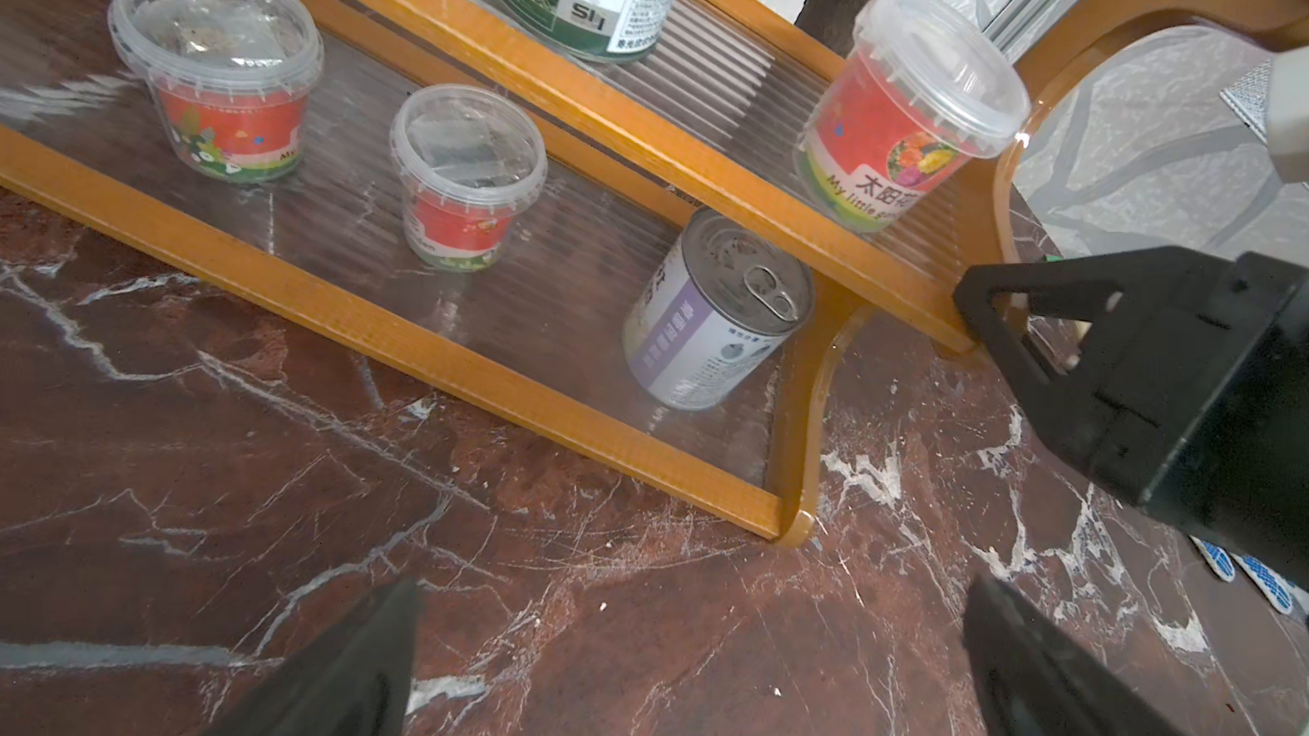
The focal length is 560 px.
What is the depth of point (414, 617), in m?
0.10
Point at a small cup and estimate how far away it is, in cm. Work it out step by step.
Location: (459, 183)
Opposite edges: (406, 186), (546, 163)
Apparent size = sqrt((546 - 406)^2 + (186 - 163)^2) = 142 px
Physical size: about 6.4 cm
Depth = focal length * physical size / apparent size = 560 * 6.4 / 142 = 25.2 cm
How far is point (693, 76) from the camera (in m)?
0.24
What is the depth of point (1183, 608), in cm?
44.9
